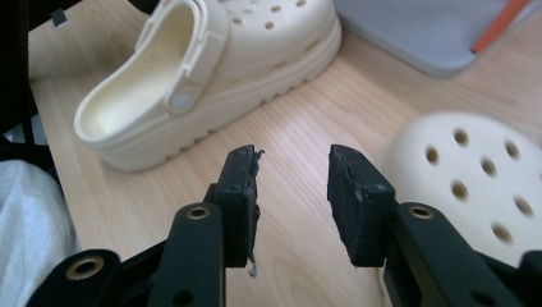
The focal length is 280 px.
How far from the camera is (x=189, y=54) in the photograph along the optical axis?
200 millimetres

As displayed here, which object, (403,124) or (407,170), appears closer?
(407,170)

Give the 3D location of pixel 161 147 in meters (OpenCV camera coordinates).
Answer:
(-0.096, -0.006, 0.247)

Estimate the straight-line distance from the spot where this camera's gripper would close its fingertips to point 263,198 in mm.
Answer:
116

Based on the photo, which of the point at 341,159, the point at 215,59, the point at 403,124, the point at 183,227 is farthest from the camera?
the point at 403,124

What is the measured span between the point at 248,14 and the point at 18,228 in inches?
10.79

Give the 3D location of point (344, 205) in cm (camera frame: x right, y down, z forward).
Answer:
(2.4, 1.7, 9.0)

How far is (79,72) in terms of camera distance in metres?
0.36

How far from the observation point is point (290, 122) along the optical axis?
10.02 inches

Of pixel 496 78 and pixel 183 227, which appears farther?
pixel 496 78

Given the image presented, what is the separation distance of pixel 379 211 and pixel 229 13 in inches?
7.56

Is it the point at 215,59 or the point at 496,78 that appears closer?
the point at 215,59

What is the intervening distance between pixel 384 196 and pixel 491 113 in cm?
21.0

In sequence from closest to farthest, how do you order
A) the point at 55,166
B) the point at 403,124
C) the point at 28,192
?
the point at 403,124, the point at 28,192, the point at 55,166

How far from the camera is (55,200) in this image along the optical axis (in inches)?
10.53

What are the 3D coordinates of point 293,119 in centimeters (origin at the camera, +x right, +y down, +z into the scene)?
(2.2, -3.2, 25.5)

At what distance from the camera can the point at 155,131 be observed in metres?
0.23

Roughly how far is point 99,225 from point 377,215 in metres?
0.26

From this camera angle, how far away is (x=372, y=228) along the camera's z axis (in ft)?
0.25

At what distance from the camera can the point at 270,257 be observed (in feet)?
0.66

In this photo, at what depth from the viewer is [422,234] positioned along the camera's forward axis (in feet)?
0.21

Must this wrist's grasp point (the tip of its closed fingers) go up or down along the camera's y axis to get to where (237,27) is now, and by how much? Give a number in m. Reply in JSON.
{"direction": "up", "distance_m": 0.105}

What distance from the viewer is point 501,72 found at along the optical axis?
23.5 cm

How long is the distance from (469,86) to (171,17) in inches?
10.22

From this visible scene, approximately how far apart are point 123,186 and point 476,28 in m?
0.35

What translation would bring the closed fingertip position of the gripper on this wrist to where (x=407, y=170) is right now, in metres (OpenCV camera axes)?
(0.082, 0.003, 0.071)

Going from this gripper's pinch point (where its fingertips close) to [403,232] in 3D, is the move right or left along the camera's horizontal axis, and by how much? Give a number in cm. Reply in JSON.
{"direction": "right", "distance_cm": 2.4}
